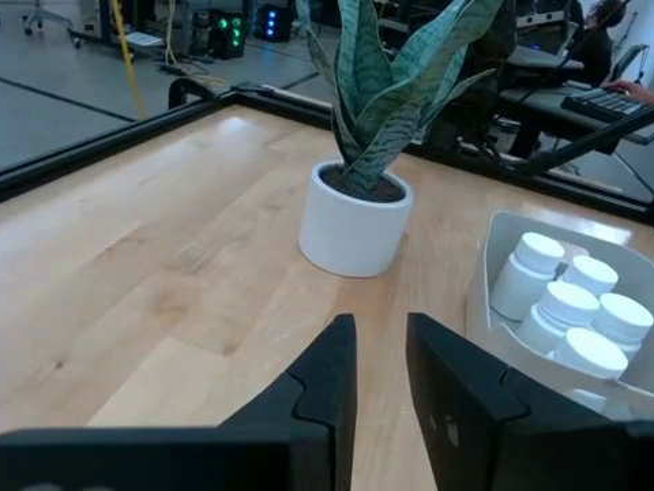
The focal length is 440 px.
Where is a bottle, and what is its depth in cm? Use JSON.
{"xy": [534, 258], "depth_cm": 35.4}
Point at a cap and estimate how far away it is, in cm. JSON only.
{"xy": [589, 353], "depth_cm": 25.5}
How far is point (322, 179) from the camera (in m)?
0.401
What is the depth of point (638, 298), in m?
0.367
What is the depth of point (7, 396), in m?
0.239
